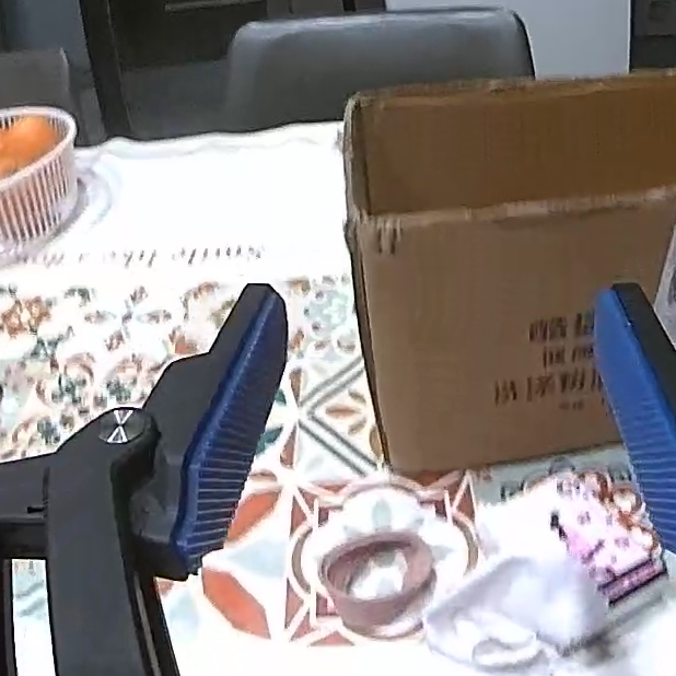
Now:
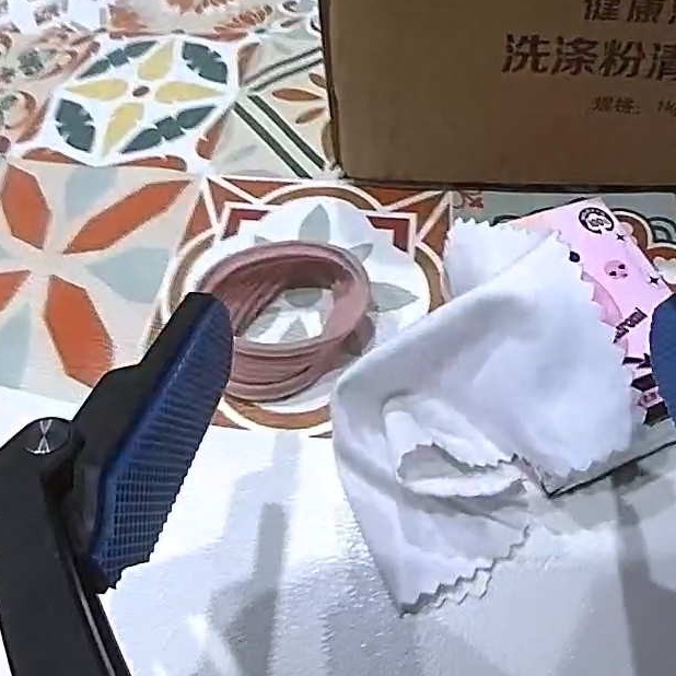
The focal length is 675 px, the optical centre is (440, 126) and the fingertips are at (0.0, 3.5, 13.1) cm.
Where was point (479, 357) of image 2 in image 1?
[506, 586]
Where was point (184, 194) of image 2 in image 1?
[281, 497]
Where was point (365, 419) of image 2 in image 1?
[445, 628]
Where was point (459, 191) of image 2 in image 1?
[474, 471]
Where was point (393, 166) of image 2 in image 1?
[427, 463]
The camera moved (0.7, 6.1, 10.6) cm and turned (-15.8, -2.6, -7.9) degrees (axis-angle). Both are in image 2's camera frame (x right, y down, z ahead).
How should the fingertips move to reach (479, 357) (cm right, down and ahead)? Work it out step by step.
Match in image 1: (506, 586)
Lens distortion: too large to triangulate
Estimated depth ≈ 13.9 cm
Right of the camera ≈ 0.8 cm
Down from the camera ≈ 5.0 cm
From the fingertips = (right, down, depth) - fingertips = (0.8, 5.0, 13.9) - (0.0, 3.5, 13.1) = (0.8, 1.5, 0.8) cm
Between the fingers? maybe
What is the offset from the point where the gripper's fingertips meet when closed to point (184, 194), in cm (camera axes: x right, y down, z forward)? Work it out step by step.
Match in image 1: (281, 497)
Lens distortion: too large to triangulate
Estimated depth ≈ 22.2 cm
Right of the camera ≈ -8.9 cm
Down from the camera ≈ 2.4 cm
From the fingertips = (right, down, depth) - fingertips = (-8.9, 2.4, 22.2) - (0.0, 3.5, 13.1) = (-8.9, -1.1, 9.1) cm
Between the fingers? no
